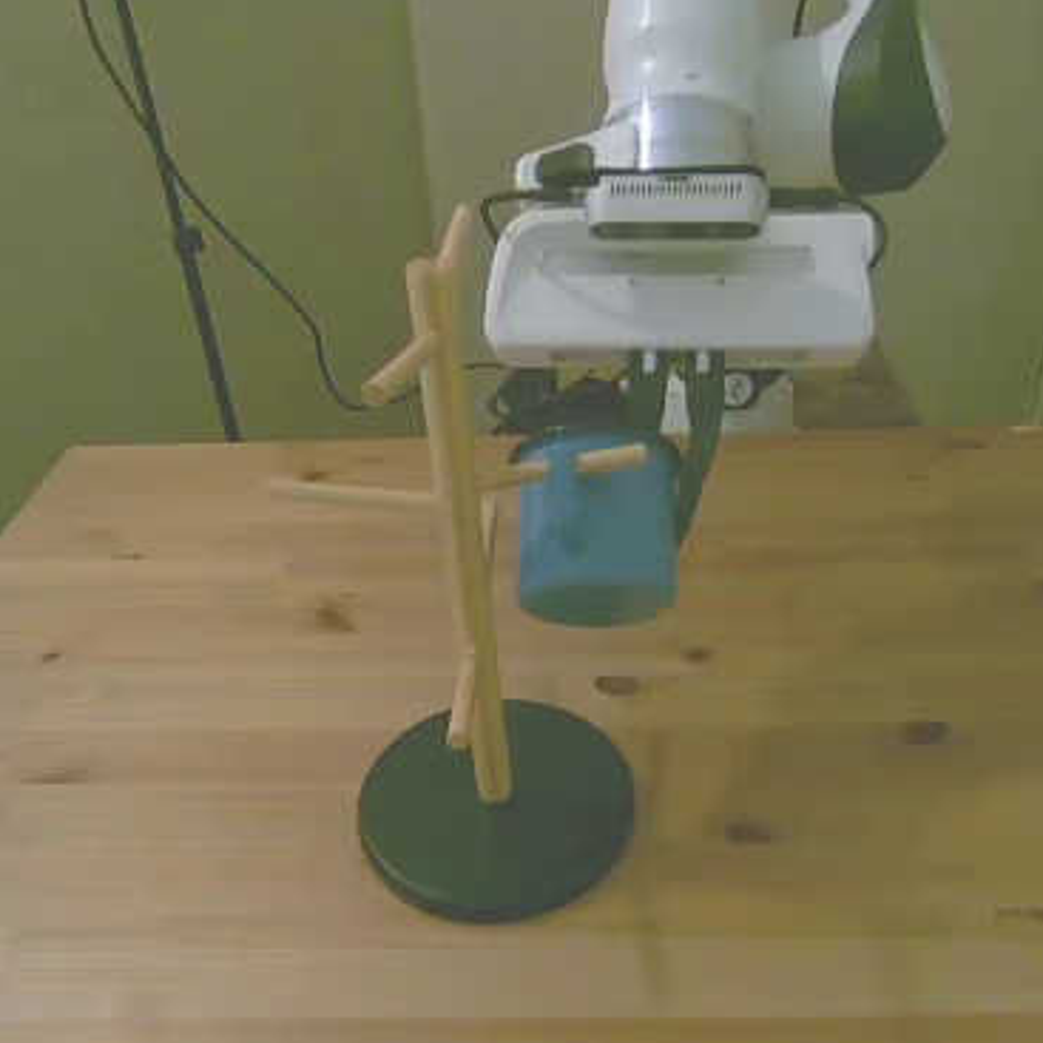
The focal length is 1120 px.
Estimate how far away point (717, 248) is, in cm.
57.7
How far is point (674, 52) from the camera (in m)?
0.577
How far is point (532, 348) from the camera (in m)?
0.595
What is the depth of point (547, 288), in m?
0.580
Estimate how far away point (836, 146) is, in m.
0.633
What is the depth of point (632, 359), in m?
0.574
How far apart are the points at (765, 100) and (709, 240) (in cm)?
12.0
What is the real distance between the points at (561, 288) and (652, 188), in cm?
6.9
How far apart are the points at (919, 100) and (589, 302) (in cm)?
22.2
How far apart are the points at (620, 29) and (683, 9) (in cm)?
3.6
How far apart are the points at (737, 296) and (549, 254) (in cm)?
10.1
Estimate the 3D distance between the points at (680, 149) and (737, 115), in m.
0.039
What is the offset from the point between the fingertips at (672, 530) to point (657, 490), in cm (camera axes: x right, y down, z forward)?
-0.8, -2.0, -0.6
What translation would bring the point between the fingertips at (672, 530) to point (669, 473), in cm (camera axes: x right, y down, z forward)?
-0.2, -2.8, -0.5
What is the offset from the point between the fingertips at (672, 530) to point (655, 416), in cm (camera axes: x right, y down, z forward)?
-0.8, -5.8, 0.2
